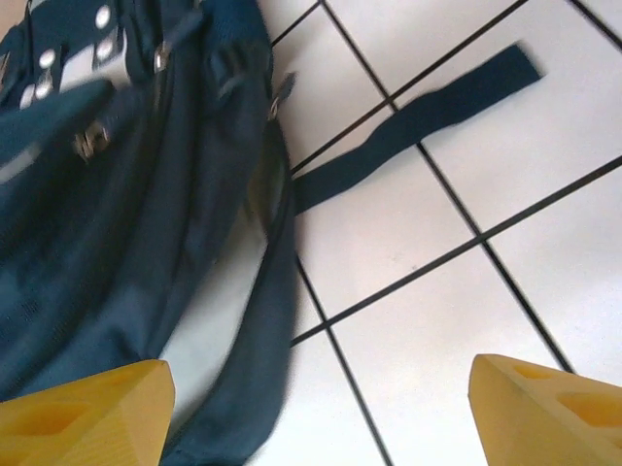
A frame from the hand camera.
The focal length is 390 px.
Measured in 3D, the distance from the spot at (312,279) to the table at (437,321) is 8 cm.
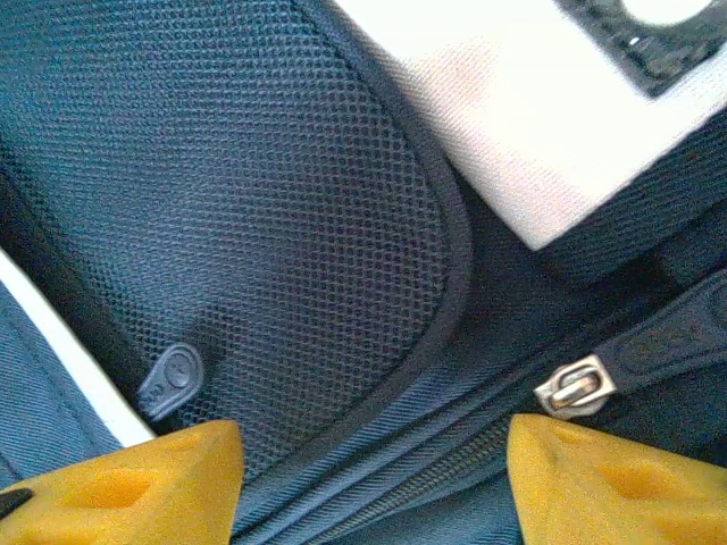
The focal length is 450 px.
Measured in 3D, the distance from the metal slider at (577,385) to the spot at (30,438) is 15 cm.
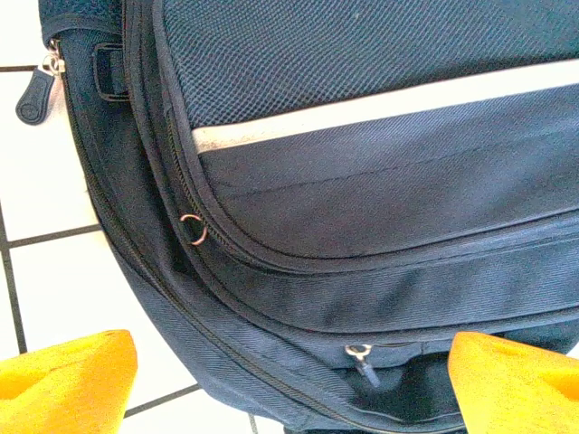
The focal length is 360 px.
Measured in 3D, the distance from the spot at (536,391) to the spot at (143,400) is 19 cm.
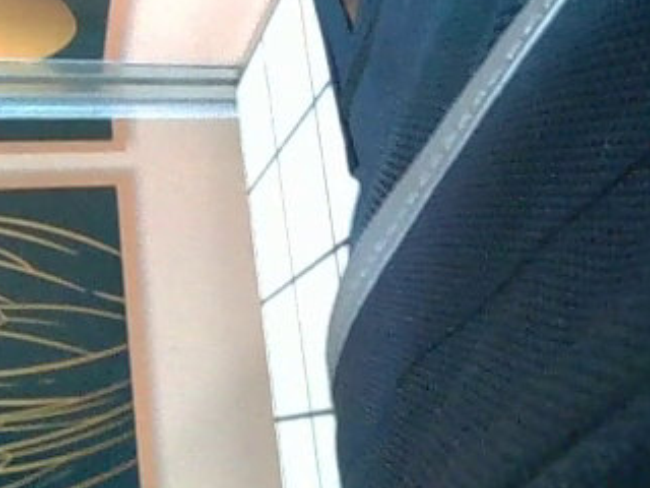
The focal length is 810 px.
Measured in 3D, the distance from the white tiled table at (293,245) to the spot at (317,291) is 6 cm.
